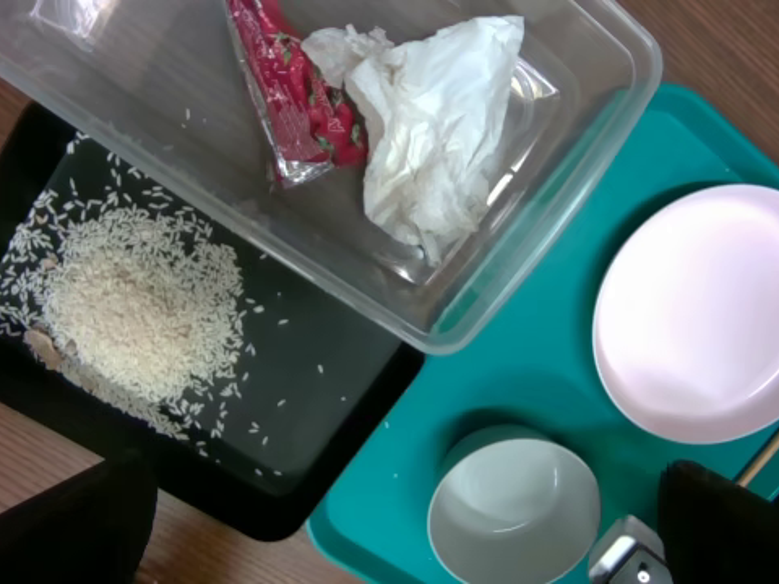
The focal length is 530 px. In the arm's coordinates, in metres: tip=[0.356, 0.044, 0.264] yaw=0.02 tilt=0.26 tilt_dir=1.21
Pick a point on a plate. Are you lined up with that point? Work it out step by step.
Plate: pixel (726, 289)
Spot straight below the gripper: (368, 260)
Gap right in the picture ≈ 0.259 m
Gap up in the picture ≈ -0.021 m
Picture right, in the arm's axes = (cos(yaw), sin(yaw)) = (cos(0.02), sin(0.02)) = (1.000, 0.020)
Picture up, in the arm's axes = (-sin(yaw), cos(yaw)) = (-0.020, 1.000)
Move = gap right × picture right + gap up × picture up = 0.259 × (1.000, 0.020) + (-0.021) × (-0.020, 1.000) = (0.259, -0.016) m
Goal = tip + move = (0.356, 0.044) + (0.259, -0.016) = (0.615, 0.028) m
Length of the move = √(0.259² + (-0.016)²) = 0.259 m
Lined up (within 0.02 m)? 0.259 ≥ 0.02, so no
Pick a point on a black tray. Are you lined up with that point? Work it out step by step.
Black tray: pixel (265, 508)
Spot straight below the gripper: (368, 260)
Gap right in the picture ≈ -0.077 m
Gap up in the picture ≈ -0.184 m
Picture right, in the arm's axes = (cos(yaw), sin(yaw)) = (cos(0.02), sin(0.02)) = (1.000, 0.020)
Picture up, in the arm's axes = (-sin(yaw), cos(yaw)) = (-0.020, 1.000)
Move = gap right × picture right + gap up × picture up = -0.077 × (1.000, 0.020) + (-0.184) × (-0.020, 1.000) = (-0.073, -0.186) m
Goal = tip + move = (0.356, 0.044) + (-0.073, -0.186) = (0.283, -0.142) m
Length of the move = √((-0.073)² + (-0.186)²) = 0.200 m
Lined up (within 0.02 m)? 0.200 ≥ 0.02, so no
